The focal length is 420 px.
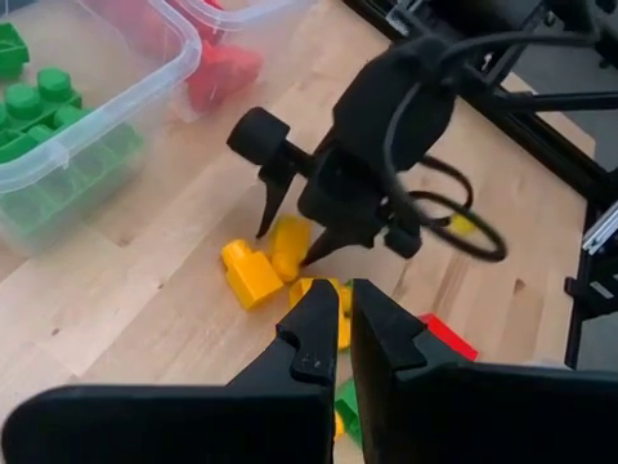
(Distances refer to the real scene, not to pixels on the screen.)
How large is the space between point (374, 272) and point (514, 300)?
206 mm

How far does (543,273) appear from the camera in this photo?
0.580 metres

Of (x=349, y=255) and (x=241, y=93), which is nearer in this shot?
(x=349, y=255)

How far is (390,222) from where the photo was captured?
0.343 meters

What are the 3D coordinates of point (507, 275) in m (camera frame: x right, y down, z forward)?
(0.255, 0.056, 0.546)

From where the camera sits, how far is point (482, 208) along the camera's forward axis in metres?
0.587

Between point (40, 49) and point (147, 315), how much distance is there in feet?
0.955

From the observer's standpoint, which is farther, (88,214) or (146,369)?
(88,214)

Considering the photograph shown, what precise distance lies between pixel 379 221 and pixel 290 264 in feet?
0.356

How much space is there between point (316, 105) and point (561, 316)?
42.2cm

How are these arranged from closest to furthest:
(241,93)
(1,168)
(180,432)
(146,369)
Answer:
(180,432) < (1,168) < (146,369) < (241,93)

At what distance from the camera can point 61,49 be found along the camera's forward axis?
412 mm

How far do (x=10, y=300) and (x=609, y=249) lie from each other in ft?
2.920

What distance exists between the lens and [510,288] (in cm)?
53.8

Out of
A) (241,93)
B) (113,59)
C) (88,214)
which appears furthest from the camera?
(241,93)

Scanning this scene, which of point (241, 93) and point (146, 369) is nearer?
point (146, 369)

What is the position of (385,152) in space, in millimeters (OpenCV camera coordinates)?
(44, -46, 244)

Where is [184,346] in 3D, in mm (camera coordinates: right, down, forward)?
(-102, 94, 337)

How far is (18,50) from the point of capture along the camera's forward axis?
35.2cm

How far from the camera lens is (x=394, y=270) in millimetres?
468

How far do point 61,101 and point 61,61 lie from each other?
0.075 m

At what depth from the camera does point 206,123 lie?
450 mm

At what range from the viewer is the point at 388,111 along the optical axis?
0.789 ft
